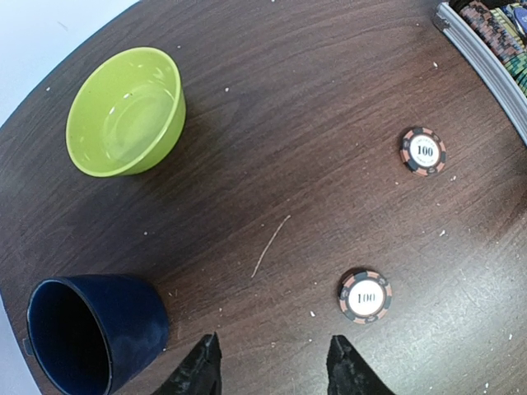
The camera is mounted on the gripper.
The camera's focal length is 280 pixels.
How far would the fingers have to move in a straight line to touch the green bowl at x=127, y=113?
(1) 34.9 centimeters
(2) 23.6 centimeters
2
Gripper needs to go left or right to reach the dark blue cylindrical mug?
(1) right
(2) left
2
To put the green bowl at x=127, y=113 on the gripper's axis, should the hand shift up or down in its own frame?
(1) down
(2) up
2
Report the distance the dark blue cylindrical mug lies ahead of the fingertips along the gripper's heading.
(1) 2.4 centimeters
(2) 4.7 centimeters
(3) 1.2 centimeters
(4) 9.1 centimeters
2
